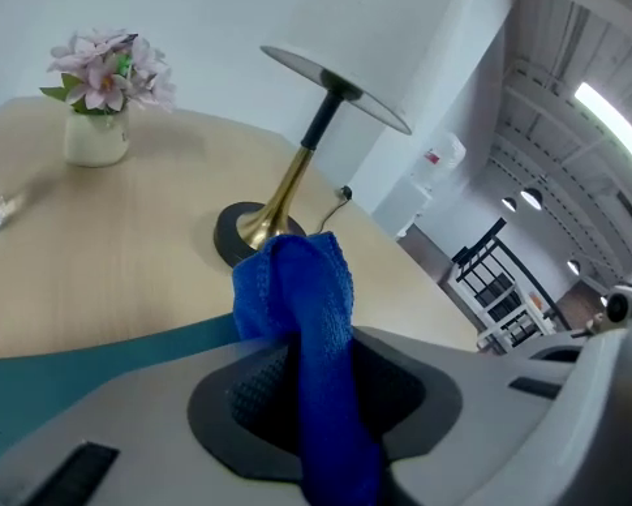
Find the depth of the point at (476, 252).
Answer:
288.2 centimeters.
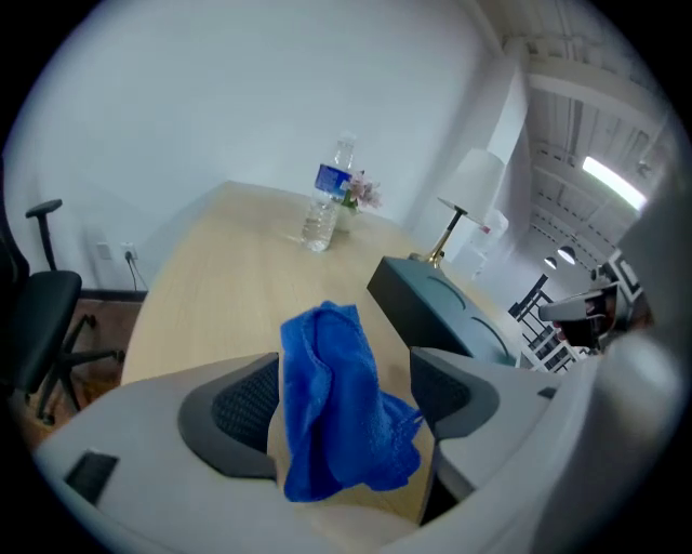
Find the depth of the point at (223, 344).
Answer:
12.6 centimeters.
